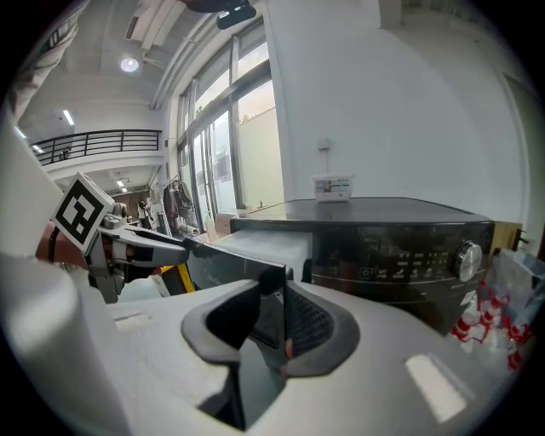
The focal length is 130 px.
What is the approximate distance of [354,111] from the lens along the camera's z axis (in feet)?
2.157

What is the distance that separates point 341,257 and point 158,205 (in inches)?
197.28

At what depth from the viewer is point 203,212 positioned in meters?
2.758

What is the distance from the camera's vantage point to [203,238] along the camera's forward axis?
52.09 inches

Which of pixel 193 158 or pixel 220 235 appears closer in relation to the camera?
pixel 220 235

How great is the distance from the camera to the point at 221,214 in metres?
1.542

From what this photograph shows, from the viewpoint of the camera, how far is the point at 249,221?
276 mm

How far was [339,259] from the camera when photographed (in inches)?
7.18

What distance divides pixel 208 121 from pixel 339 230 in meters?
2.959

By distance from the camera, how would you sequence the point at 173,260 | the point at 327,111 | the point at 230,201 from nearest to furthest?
the point at 173,260 < the point at 327,111 < the point at 230,201

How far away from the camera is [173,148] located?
2908mm

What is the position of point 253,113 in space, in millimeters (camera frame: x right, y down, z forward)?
(-292, -1433, 1470)

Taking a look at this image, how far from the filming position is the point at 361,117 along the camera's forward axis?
0.646 m

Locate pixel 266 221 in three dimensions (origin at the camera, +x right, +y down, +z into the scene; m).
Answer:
(-0.017, 0.007, 0.249)

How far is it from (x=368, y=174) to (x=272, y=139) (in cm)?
112.5

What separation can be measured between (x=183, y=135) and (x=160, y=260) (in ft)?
13.100

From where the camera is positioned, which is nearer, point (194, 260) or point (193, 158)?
point (194, 260)
